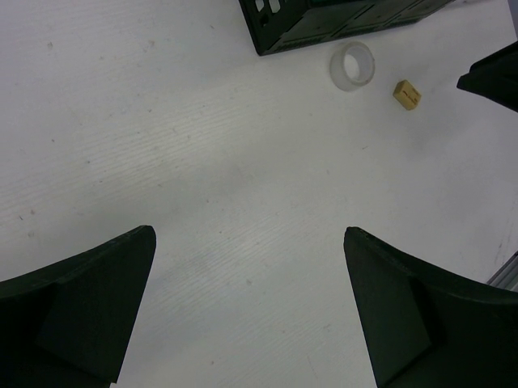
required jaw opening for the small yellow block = 3.7 centimeters
